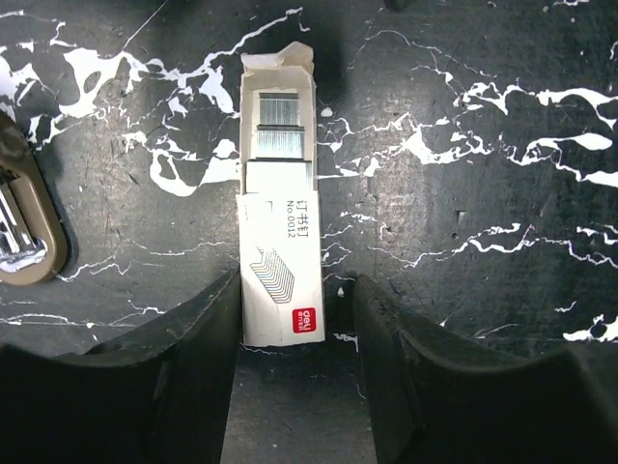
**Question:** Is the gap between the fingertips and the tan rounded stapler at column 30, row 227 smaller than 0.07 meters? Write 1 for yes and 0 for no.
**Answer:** 0

